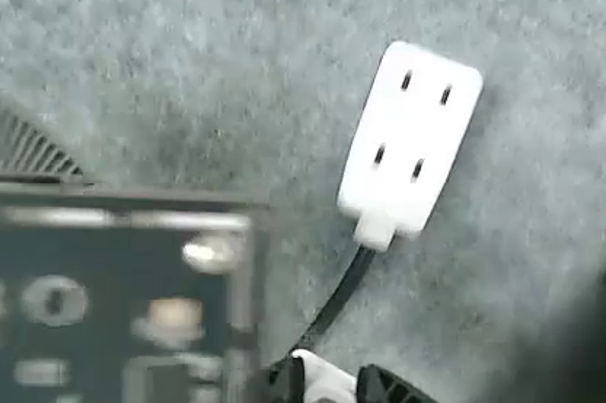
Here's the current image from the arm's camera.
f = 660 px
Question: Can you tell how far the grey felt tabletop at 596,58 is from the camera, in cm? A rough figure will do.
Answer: It's 21cm away.

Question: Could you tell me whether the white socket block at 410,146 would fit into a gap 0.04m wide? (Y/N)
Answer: Y

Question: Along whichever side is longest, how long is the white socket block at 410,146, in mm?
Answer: Roughly 59mm at its longest.

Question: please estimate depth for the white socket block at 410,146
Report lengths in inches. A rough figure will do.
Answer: Roughly 7in.

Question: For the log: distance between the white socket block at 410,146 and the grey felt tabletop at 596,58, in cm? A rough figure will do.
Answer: It comes to 7cm.

